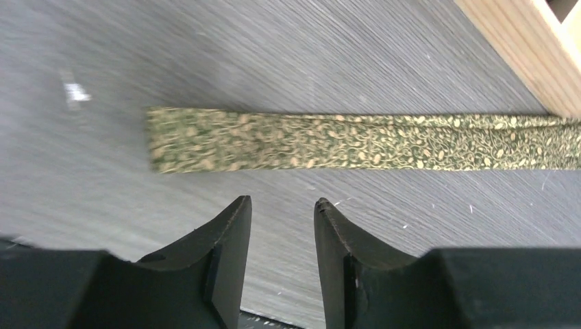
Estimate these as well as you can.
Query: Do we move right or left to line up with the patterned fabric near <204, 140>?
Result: left
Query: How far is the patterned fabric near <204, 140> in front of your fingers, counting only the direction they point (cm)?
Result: 4.8 cm
